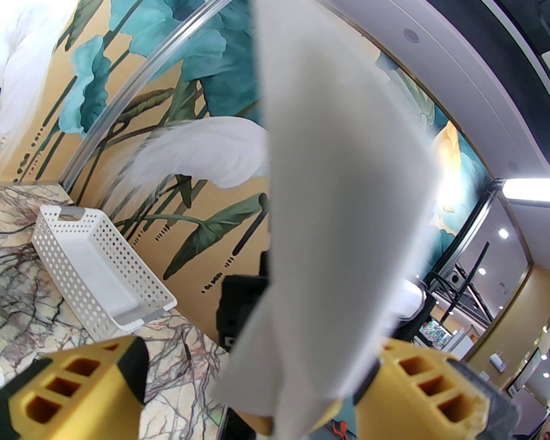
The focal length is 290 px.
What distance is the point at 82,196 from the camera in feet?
2.522

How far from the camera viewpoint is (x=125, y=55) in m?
0.606

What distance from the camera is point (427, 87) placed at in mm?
1961

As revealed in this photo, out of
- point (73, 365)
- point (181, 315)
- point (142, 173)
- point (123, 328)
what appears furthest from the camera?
point (142, 173)

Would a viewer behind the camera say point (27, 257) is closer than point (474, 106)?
Yes

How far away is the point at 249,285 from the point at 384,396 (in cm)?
11.6

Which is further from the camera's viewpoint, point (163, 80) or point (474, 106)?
point (474, 106)

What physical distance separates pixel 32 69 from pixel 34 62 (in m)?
0.017

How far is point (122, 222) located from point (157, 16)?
1.896ft

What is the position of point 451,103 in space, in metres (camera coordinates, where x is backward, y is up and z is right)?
(-1.844, 0.928, 1.740)

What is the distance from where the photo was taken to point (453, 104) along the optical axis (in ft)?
5.996

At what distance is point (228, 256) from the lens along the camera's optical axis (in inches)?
29.50

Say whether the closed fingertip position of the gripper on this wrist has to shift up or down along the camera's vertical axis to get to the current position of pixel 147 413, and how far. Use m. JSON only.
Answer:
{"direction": "down", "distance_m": 0.282}

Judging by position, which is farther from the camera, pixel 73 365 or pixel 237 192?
pixel 237 192

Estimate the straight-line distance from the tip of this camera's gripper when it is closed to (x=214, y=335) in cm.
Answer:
74.7

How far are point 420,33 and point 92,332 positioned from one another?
2.383 m

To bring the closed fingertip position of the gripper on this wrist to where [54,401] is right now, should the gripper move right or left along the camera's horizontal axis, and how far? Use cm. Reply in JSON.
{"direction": "left", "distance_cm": 4.2}

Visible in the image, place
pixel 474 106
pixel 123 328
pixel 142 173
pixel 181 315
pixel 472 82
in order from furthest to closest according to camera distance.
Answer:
pixel 474 106
pixel 472 82
pixel 142 173
pixel 181 315
pixel 123 328

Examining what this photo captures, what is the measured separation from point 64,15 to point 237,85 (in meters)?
0.490

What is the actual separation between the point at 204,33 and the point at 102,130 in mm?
411

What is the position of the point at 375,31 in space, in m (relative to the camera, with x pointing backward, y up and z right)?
(-1.844, 1.496, 1.047)

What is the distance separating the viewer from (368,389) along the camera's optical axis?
0.238 feet

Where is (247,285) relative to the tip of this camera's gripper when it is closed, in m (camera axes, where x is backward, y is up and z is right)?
(-0.080, 0.001, 0.004)

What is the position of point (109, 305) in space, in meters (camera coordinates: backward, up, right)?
(-0.513, -0.193, -0.287)

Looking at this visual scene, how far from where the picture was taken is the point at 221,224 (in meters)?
0.744

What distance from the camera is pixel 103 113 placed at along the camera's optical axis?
710mm

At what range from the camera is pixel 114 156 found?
0.751 metres
